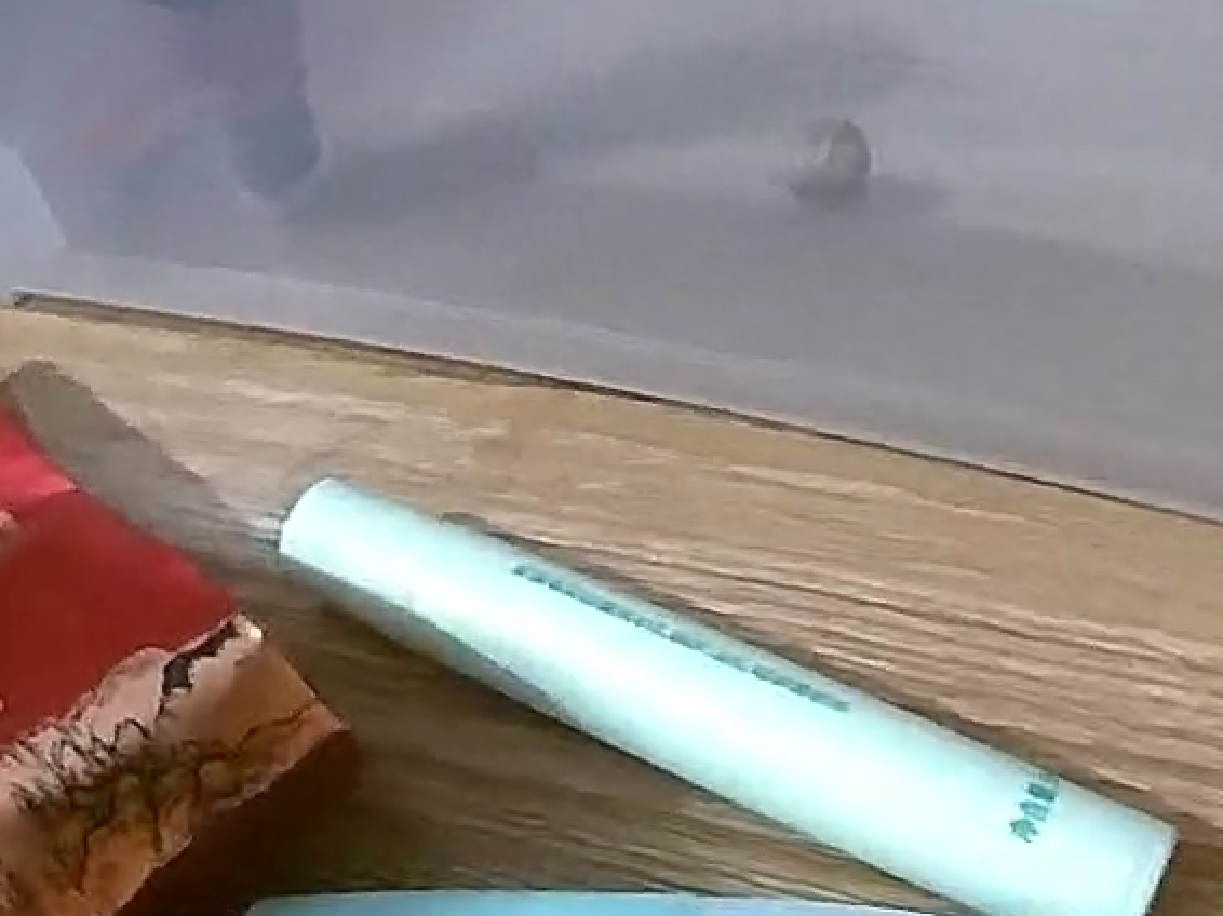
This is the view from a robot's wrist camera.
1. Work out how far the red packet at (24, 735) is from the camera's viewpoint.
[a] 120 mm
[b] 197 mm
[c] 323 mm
[a] 120 mm
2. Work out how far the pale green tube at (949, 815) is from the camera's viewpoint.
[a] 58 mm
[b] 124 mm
[b] 124 mm
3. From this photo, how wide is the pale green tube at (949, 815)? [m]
0.015 m.
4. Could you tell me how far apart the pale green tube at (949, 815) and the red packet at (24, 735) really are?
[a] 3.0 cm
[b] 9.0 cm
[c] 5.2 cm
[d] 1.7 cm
[b] 9.0 cm
